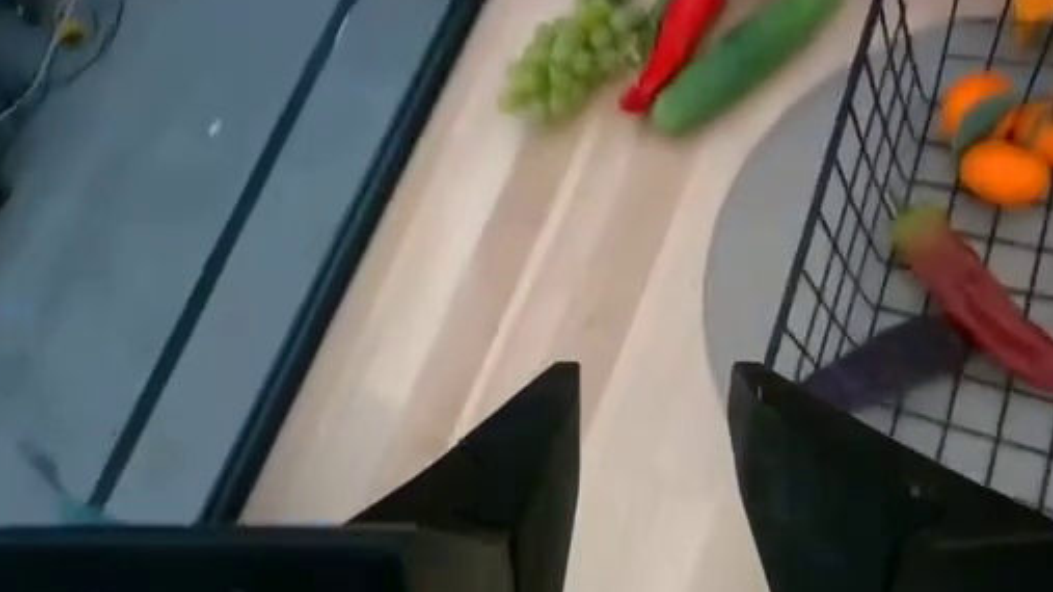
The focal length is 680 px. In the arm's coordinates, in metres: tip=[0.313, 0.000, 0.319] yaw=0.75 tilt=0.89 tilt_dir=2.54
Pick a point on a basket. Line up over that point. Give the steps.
Basket: pixel (1049, 447)
Going straight down, the gripper lands at: (758, 580)
Offset right in the picture: about 0.164 m
Offset up in the picture: about 0.062 m
Picture right, in the arm's axes = (cos(yaw), sin(yaw)) = (cos(0.75), sin(0.75)) = (0.732, 0.682)
Picture up, in the arm's axes = (-sin(yaw), cos(yaw)) = (-0.682, 0.732)
Move = offset right * picture right + offset up * picture up = 0.164 * (0.732, 0.682) + 0.062 * (-0.682, 0.732) = (0.078, 0.157) m
Goal = tip + move = (0.313, 0.000) + (0.078, 0.157) = (0.391, 0.157) m
Length of the move = sqrt(0.078^2 + 0.157^2) = 0.175 m
Lined up already (within 0.02 m)? 0.175 >= 0.02, so no
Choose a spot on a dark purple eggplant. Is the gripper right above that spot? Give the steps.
Dark purple eggplant: pixel (916, 352)
Going straight down, the gripper lands at: (758, 580)
Offset right in the picture: about 0.099 m
Offset up in the picture: about 0.105 m
Picture right, in the arm's axes = (cos(yaw), sin(yaw)) = (cos(0.75), sin(0.75)) = (0.732, 0.682)
Picture up, in the arm's axes = (-sin(yaw), cos(yaw)) = (-0.682, 0.732)
Move = offset right * picture right + offset up * picture up = 0.099 * (0.732, 0.682) + 0.105 * (-0.682, 0.732) = (0.001, 0.144) m
Goal = tip + move = (0.313, 0.000) + (0.001, 0.144) = (0.314, 0.144) m
Length of the move = sqrt(0.001^2 + 0.144^2) = 0.144 m
Lined up (within 0.02 m)? 0.144 >= 0.02, so no
